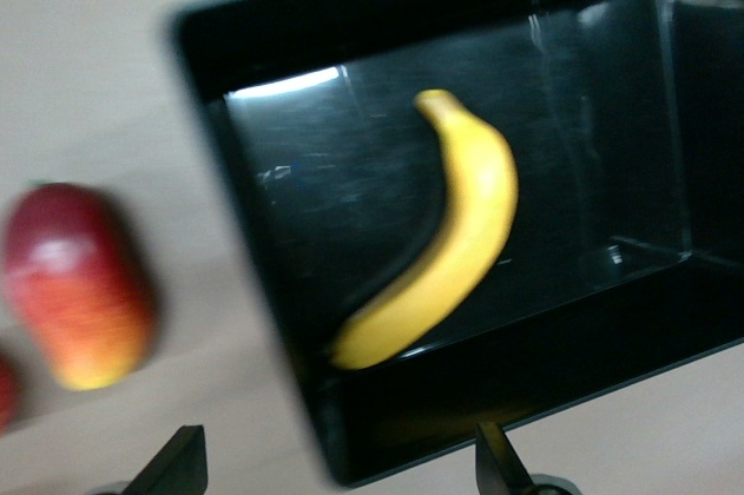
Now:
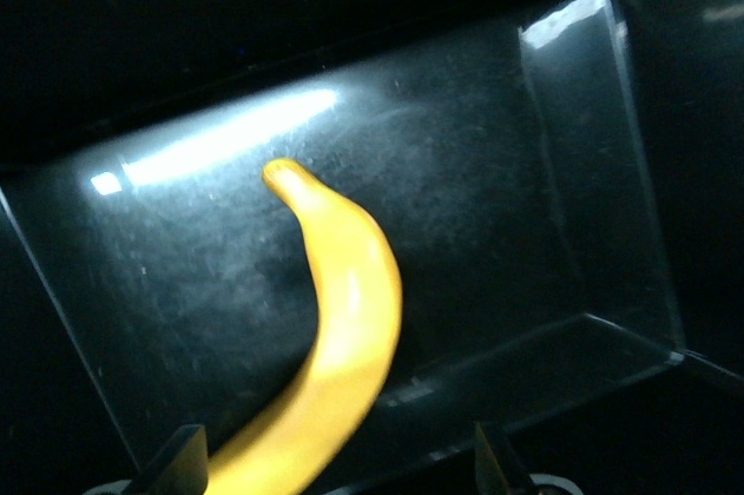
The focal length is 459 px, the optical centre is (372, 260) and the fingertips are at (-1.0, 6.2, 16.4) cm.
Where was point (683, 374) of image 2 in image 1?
[689, 266]
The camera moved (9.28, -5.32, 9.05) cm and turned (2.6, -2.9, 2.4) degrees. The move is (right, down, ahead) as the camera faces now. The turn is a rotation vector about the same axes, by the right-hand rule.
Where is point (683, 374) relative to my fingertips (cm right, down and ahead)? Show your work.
Same point in image 1: (689, 266)
Lens distortion: small
Without the rotation = (689, 266) rotated by (-2.6, 2.9, -2.4) degrees = (725, 273)
Parallax in y = 273 - 374 = -101 px
Pixels from centre = 273 - 260 = 13 px
Depth = (focal length × move down - pixels from centre × move ahead) / parallax = (459 × (-5.32) - 13 × 9.05) / (-101) = (-2441.88 - 117.65) / (-101) = -2559.53 / (-101) = 25.3 cm
Right of the camera ≈ 17.4 cm
Down from the camera ≈ 6.3 cm
From the fingertips = (right, down, depth) - fingertips = (17.4, 6.3, 25.3) - (-1.0, 6.2, 16.4) = (18.4, 0.1, 8.9) cm
Between the fingers? no
